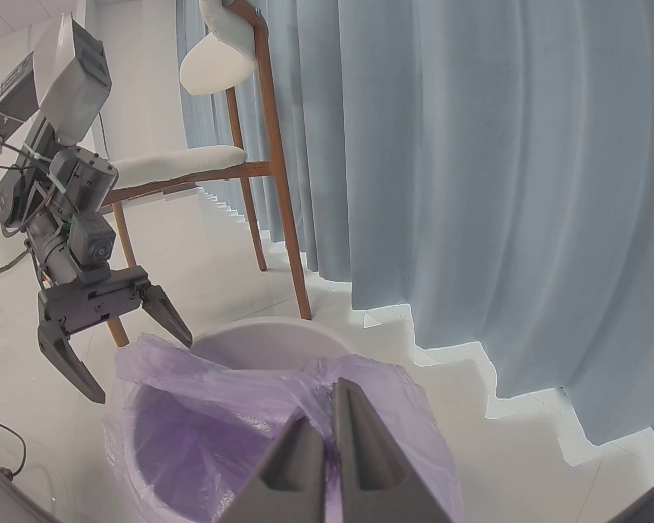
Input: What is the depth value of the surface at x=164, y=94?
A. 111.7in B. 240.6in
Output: A
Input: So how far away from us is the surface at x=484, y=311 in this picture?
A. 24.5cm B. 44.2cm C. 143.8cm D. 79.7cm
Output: B
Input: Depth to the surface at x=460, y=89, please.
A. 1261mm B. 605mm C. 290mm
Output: C
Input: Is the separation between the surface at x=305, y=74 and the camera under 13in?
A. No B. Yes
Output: A
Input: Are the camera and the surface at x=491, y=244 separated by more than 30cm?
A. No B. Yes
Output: B
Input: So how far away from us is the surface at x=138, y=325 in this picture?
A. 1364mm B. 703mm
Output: B
